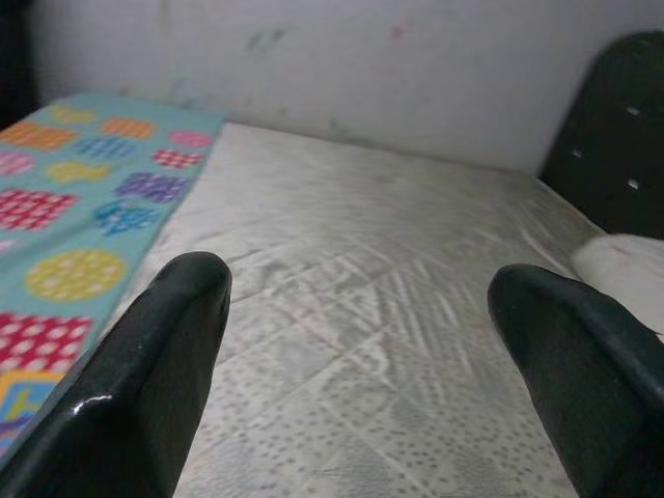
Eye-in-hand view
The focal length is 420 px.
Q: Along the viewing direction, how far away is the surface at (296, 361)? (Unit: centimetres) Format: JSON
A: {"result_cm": 61.7}
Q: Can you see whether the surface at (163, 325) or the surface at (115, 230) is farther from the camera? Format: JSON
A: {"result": "surface at (115, 230)"}
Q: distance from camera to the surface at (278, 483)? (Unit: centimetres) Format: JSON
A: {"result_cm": 46.4}
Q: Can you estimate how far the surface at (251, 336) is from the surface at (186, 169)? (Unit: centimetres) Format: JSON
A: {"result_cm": 59.5}
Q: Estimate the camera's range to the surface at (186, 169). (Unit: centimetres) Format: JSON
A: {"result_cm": 106.6}
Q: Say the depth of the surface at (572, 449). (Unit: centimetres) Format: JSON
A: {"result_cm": 7.5}
